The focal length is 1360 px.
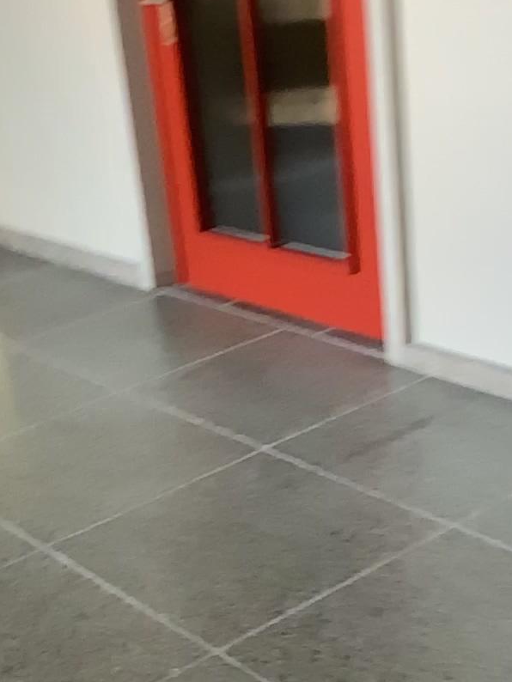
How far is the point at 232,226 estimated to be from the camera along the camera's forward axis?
461 centimetres

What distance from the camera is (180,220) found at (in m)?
4.80

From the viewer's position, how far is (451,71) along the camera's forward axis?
11.8 ft

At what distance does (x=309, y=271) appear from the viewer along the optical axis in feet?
14.2

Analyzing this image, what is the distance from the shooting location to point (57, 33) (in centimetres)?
500

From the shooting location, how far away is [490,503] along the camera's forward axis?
10.2 feet

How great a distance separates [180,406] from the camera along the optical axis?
3.86 meters

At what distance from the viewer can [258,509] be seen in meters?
3.20

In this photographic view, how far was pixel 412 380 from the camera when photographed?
3.85 metres
